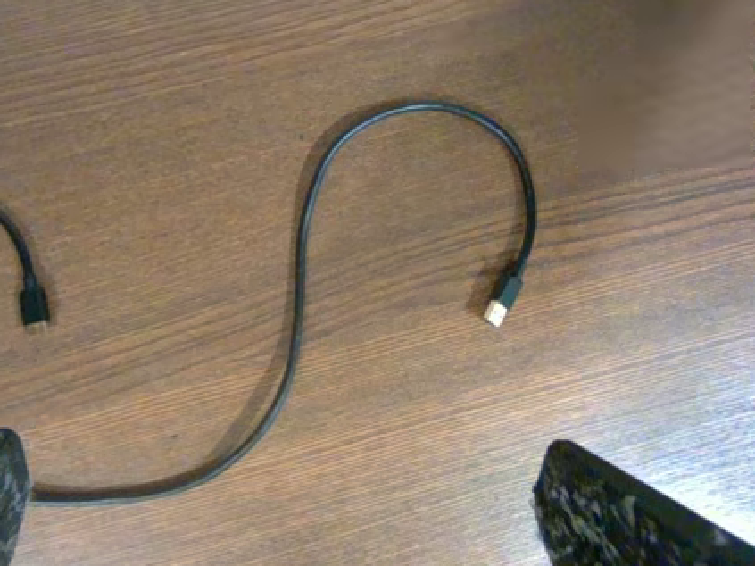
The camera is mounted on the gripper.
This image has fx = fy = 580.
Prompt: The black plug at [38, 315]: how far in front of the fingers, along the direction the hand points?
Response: 219 mm

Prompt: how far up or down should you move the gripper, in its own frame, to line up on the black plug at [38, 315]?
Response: down: 105 mm

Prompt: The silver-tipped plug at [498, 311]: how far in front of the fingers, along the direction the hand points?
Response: 218 mm

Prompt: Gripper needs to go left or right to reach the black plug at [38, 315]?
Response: left

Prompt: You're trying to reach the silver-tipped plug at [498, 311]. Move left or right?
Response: right

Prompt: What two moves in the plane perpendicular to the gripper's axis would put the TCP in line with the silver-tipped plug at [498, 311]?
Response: right: 119 mm and down: 101 mm

